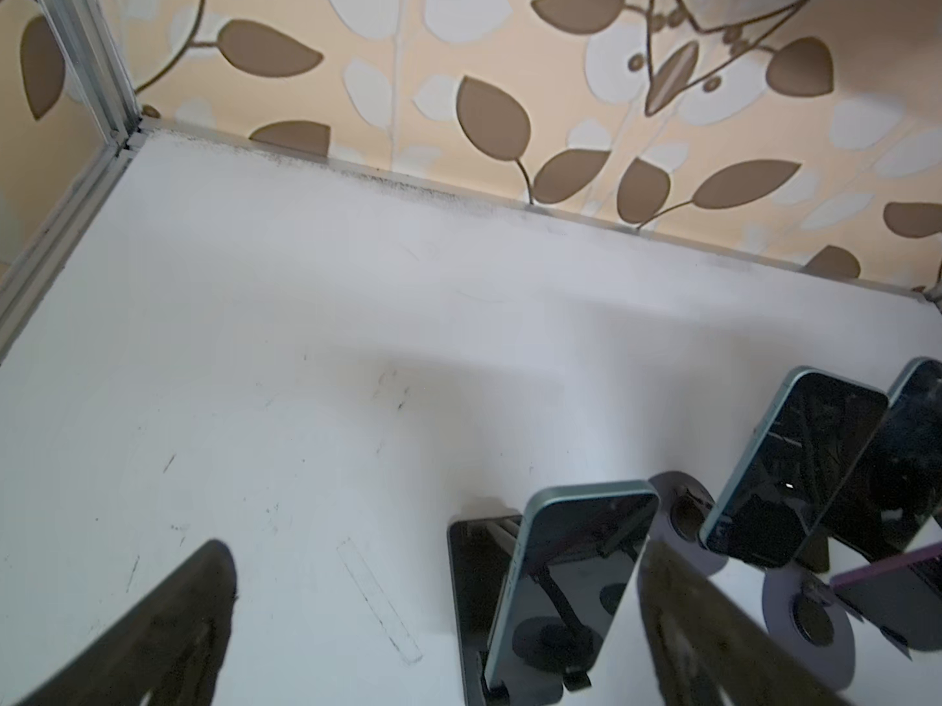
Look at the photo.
1. Exercise: find the lateral displacement from the fingertips to the phone at (810,438).
Estimate: 10.1 inches to the right.
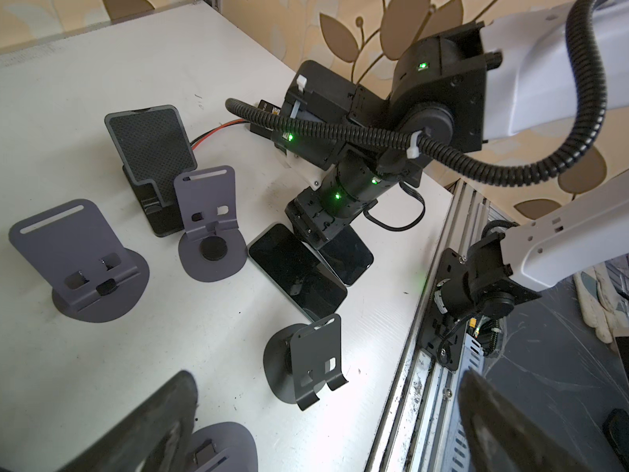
2. Exercise: find the lateral displacement from the fingertips to the purple-grey phone stand at (66,240).
Estimate: 8.7 inches to the left.
